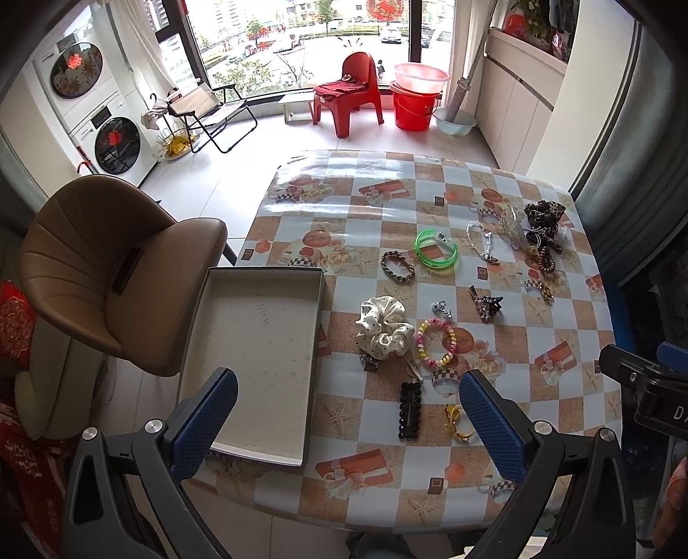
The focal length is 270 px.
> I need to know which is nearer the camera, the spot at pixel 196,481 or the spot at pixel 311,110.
The spot at pixel 196,481
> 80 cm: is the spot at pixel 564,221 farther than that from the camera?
Nope
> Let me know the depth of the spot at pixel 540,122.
About 73.8 cm
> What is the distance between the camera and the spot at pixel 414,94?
About 129.4 cm
